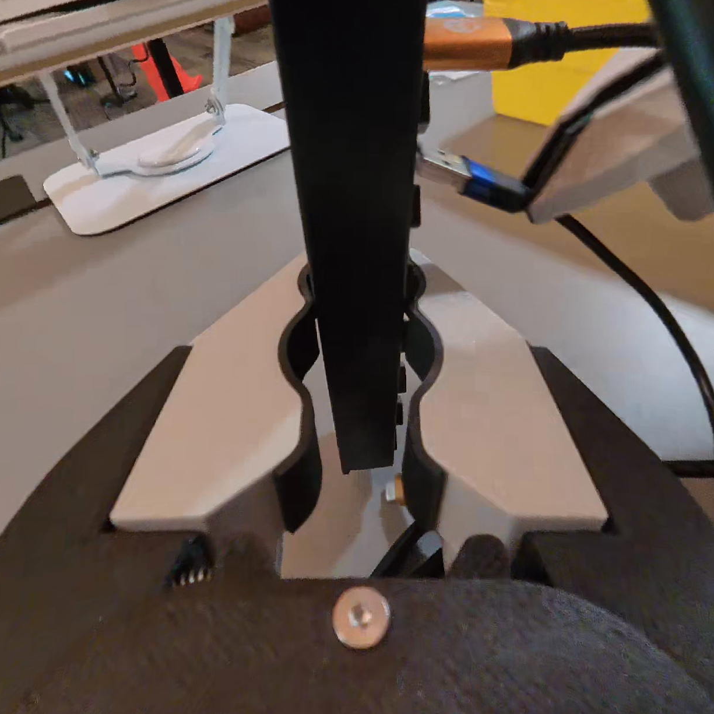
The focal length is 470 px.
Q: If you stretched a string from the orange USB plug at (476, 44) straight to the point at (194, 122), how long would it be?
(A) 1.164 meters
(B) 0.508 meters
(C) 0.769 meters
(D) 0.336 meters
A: B
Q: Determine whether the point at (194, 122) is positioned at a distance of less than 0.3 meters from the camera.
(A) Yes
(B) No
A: B
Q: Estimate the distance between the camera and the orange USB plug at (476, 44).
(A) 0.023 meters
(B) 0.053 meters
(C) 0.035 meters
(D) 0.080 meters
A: D
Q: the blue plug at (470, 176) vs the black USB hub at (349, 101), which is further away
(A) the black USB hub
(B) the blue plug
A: B
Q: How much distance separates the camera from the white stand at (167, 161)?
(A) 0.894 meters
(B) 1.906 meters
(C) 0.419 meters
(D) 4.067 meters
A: C
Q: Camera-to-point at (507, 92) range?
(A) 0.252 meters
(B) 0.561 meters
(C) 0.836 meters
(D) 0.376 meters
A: D
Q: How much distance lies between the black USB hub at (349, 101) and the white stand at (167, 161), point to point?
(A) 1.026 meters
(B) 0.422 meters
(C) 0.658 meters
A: B
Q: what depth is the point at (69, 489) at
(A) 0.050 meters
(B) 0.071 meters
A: B
